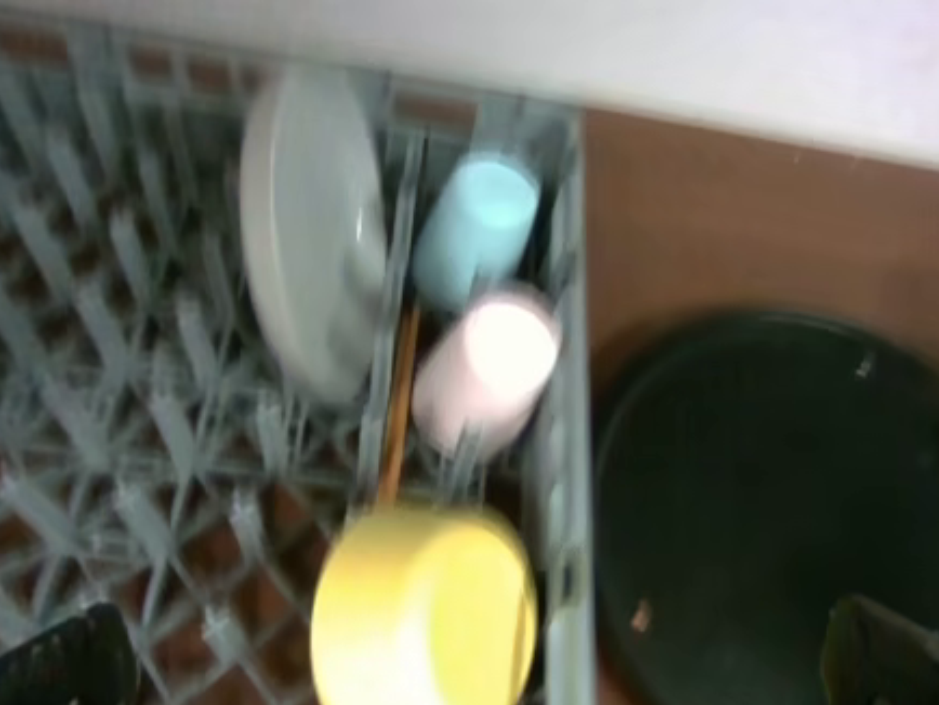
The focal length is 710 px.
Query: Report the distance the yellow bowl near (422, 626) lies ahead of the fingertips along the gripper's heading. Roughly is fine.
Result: Roughly 148 mm ahead of the tips.
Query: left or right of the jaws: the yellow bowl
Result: Looks like left.
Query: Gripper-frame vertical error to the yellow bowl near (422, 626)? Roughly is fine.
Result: You'd move 144 mm down.
